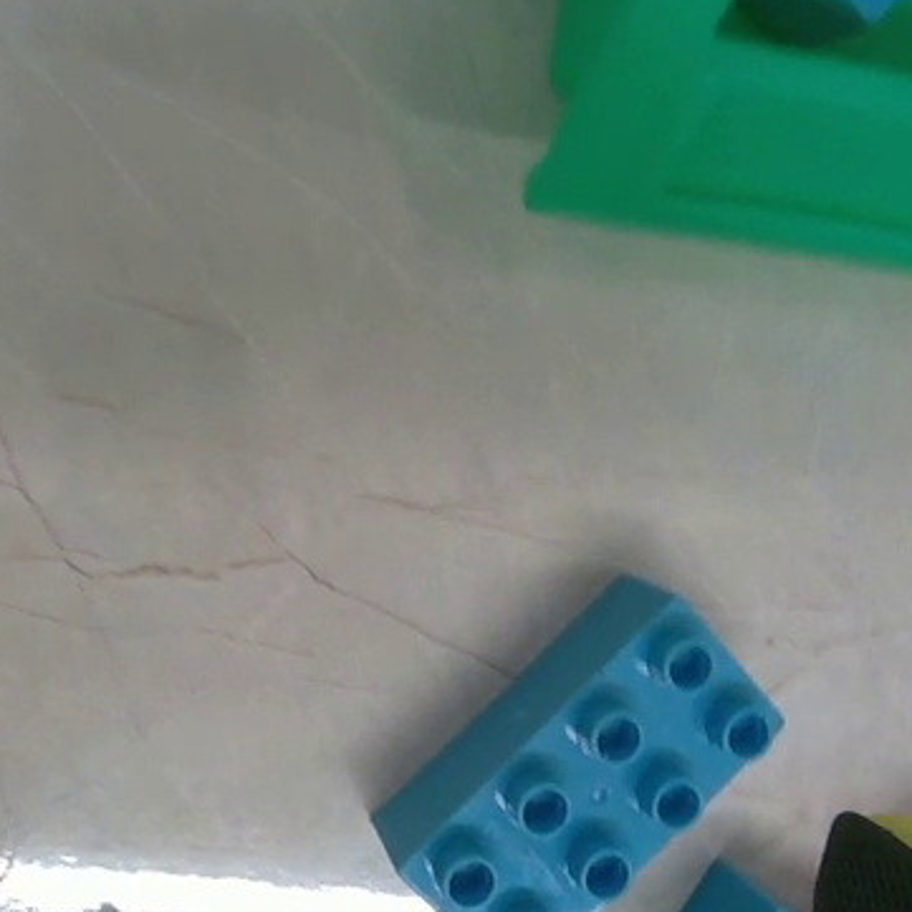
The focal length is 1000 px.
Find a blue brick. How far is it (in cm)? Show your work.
Position in the image: (579, 771)
Endpoints: (501, 698), (655, 852)
Apparent size = sqrt((655 - 501)^2 + (852 - 698)^2) = 218 px
Physical size ≈ 3.5 cm
Depth = focal length * physical size / apparent size = 1000 * 3.5 / 218 = 16.1 cm
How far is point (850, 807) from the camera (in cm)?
19.2
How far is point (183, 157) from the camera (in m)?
0.15
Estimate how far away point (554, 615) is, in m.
0.17
